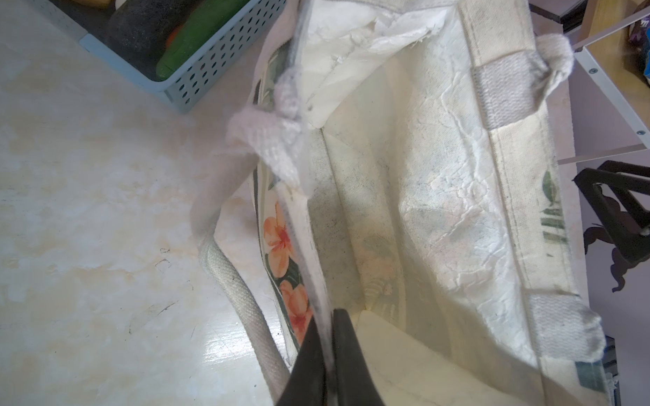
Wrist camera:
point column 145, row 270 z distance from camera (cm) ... 26.0
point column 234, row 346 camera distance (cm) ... 28.8
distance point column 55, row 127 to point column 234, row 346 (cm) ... 29.0
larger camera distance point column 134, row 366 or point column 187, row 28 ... point column 134, row 366
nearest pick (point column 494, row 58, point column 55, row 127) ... point column 494, row 58
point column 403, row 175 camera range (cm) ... 21.5
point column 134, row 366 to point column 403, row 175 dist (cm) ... 33.3
